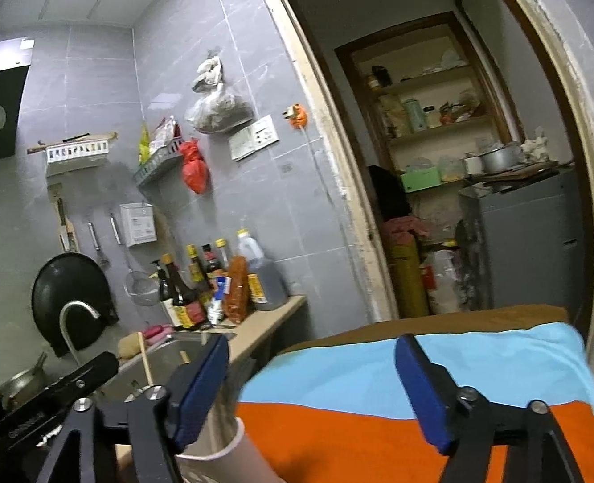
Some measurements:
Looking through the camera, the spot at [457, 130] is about 1.57m away.
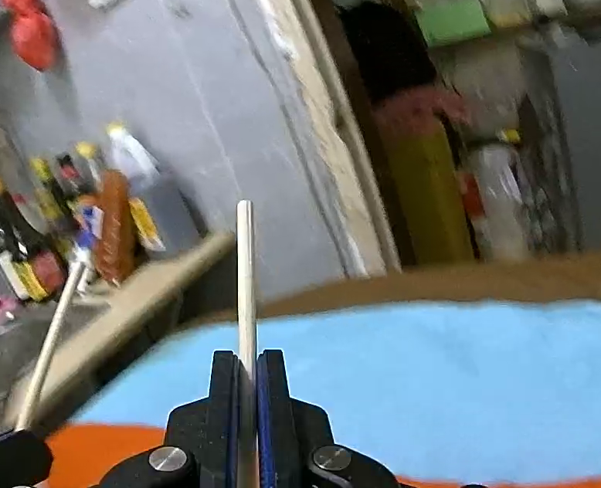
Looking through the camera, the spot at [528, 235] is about 1.51m away.
